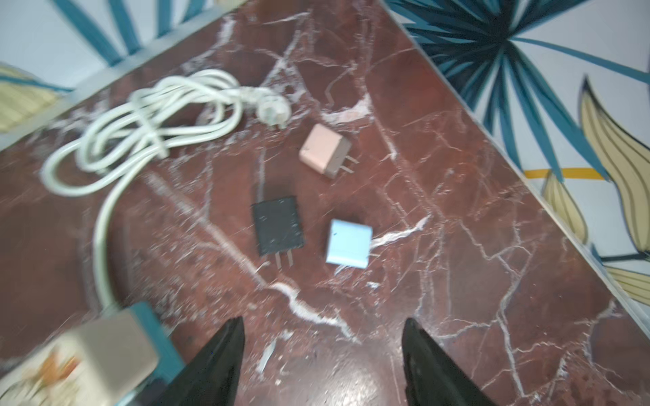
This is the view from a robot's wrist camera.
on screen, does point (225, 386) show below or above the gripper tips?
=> Point (225, 386) appears below the gripper tips in the photo.
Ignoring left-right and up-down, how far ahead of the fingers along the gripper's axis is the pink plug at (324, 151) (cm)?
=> 18.1 cm along the approach axis.
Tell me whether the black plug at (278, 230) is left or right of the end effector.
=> It's left for the black plug at (278, 230).
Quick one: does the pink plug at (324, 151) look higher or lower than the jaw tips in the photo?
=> The pink plug at (324, 151) is higher in the photo.
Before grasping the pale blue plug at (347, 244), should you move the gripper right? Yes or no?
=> yes
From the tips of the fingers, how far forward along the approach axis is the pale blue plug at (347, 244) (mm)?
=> About 129 mm along the axis.
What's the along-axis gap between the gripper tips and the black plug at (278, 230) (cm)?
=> Something like 13.2 cm.
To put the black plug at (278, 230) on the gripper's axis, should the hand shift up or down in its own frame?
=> To aim directly at the black plug at (278, 230), the end effector must shift, in its own frame, down.
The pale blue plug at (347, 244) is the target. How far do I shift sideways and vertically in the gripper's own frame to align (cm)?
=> You'd move 2.8 cm to the right and 5.5 cm down.
